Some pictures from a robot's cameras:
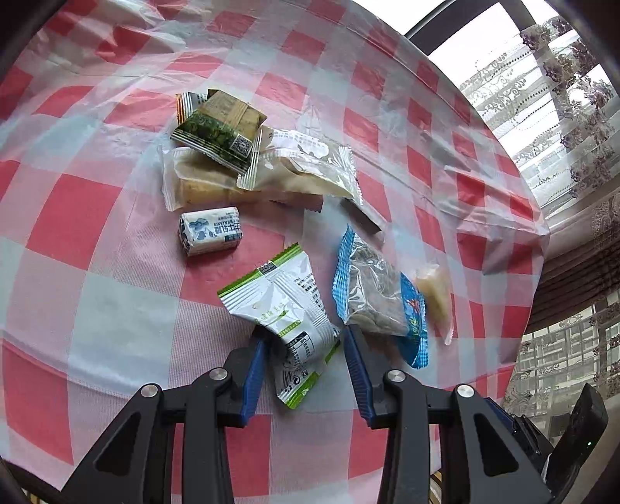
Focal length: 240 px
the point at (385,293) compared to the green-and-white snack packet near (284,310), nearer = green-and-white snack packet near (284,310)
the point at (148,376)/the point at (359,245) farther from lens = point at (359,245)
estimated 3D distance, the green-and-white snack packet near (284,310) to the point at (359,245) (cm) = 9.3
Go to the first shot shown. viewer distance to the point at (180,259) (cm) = 11.8
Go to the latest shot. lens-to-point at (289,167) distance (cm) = 13.9
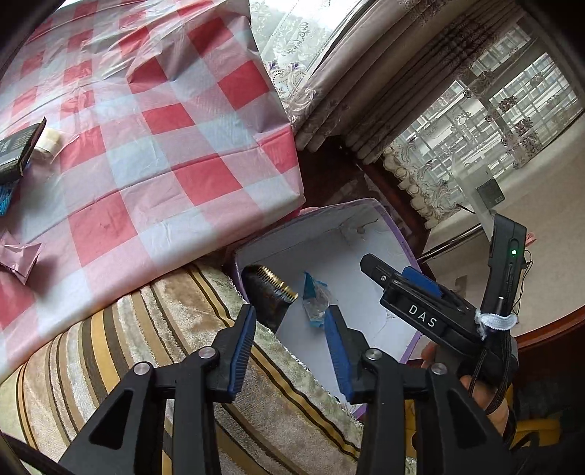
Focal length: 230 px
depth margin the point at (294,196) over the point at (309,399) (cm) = 13.0
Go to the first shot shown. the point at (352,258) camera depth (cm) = 16.5
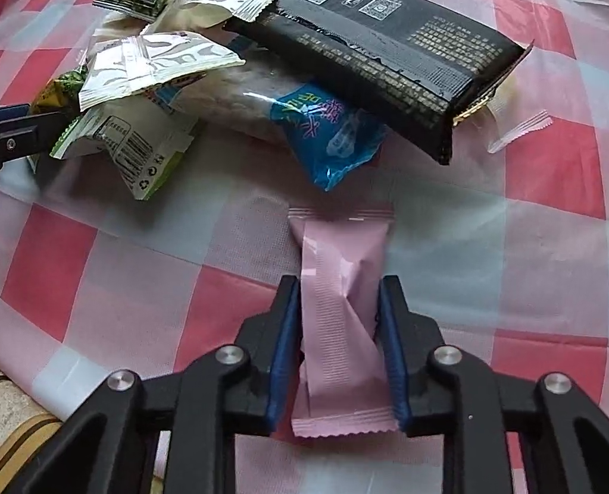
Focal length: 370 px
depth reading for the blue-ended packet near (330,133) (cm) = 12.2
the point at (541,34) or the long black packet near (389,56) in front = long black packet near (389,56)
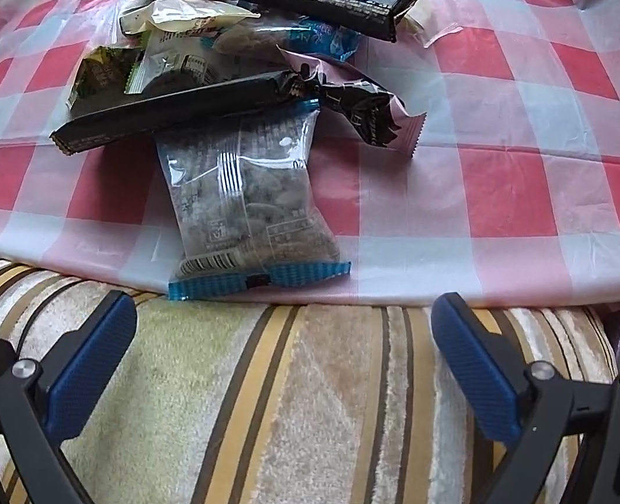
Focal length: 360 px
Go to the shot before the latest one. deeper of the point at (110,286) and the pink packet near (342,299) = point at (110,286)
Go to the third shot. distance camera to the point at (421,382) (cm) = 7.8
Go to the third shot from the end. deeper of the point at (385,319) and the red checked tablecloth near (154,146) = point at (385,319)
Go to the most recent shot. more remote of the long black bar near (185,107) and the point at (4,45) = point at (4,45)
